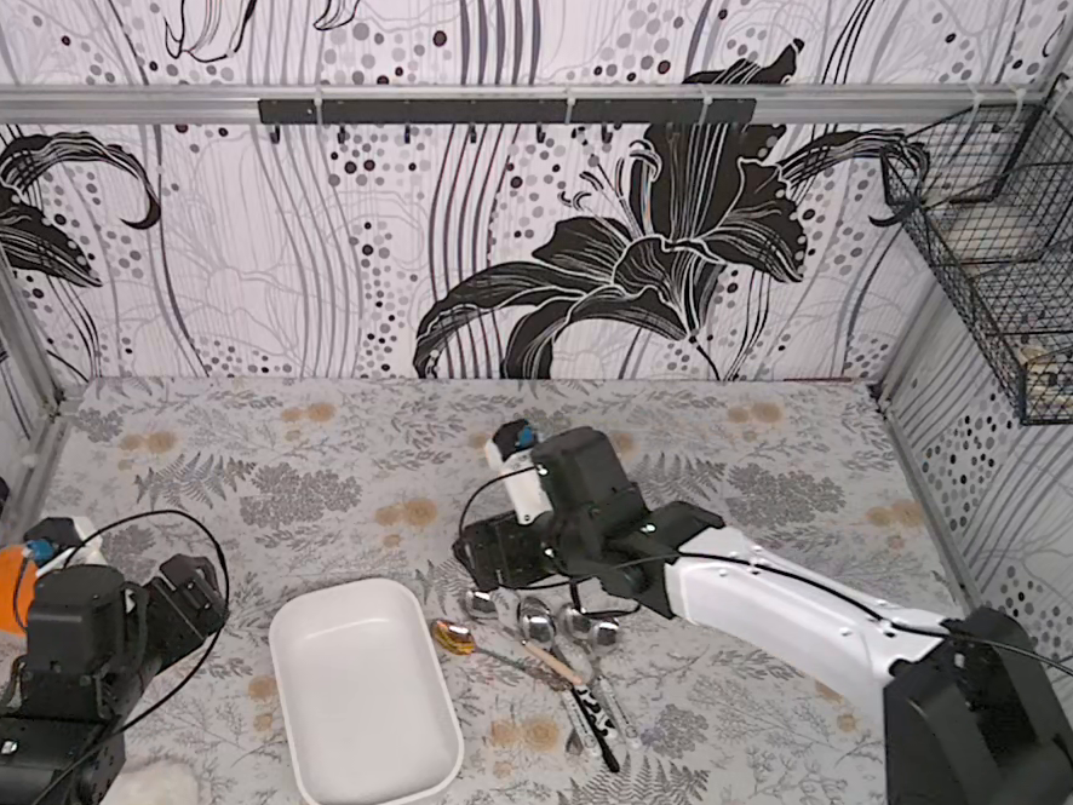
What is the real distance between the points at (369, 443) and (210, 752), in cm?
44.8
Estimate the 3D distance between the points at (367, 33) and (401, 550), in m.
0.569
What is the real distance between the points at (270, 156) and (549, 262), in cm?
36.3
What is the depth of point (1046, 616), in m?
0.969
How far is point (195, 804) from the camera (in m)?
0.867
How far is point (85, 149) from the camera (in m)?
0.991
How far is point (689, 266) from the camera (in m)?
1.140
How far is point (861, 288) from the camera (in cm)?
116.3
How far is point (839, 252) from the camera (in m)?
1.117
